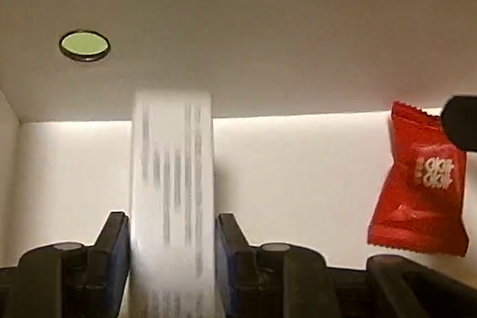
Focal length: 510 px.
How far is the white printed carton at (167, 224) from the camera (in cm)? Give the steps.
True size ≈ 2.0 cm
Opposite edges: (131, 225), (214, 224)
Size in pixels = √((214 − 131)² + (225 − 224)²) = 83 px
Distance from the camera = focal length × true size / size in pixels = 510 × 2.0 / 83 = 12.3 cm
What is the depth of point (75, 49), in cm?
19.4
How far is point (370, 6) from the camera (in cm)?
17.2
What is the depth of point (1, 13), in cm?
17.0
